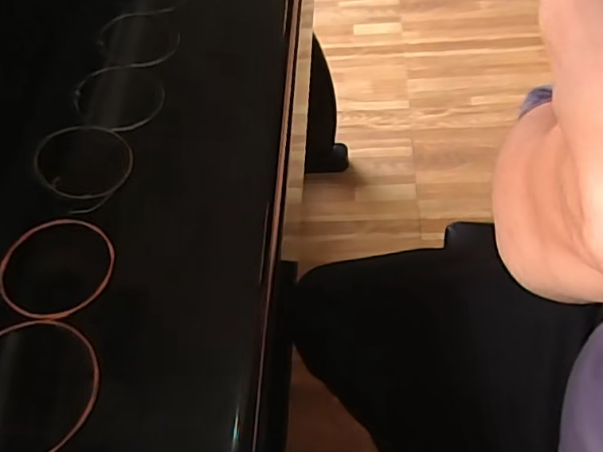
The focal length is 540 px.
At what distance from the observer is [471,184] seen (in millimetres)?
1277

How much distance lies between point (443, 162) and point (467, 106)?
0.205 metres

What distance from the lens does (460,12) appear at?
62.64 inches

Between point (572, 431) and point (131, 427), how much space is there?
90.2 cm

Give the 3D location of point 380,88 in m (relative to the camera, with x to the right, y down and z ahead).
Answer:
(0.219, -0.380, 1.470)

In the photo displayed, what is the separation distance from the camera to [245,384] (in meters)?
1.104

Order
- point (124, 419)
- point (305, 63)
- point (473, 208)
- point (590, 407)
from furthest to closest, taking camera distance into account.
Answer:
point (305, 63) > point (473, 208) > point (124, 419) > point (590, 407)

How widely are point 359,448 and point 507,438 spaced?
60.4cm

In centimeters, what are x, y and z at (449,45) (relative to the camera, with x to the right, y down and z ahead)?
(43.1, -52.4, 153.4)

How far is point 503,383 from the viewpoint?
459mm

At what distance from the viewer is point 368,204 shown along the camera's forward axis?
4.166ft

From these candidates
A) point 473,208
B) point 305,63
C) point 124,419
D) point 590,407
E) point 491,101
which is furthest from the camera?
point 305,63

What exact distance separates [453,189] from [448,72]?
1.293 feet

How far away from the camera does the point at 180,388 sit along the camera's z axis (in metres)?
1.080

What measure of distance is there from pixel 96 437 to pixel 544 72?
1.426 m

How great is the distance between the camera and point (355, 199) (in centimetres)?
127.3

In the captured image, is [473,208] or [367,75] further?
[367,75]

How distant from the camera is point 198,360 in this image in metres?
1.090

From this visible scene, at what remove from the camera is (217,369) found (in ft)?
3.595

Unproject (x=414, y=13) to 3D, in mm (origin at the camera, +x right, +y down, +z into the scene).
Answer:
(345, -646, 1606)

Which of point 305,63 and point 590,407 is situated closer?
point 590,407

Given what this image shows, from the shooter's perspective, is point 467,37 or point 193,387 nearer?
point 193,387

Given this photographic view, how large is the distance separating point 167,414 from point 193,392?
6.1cm
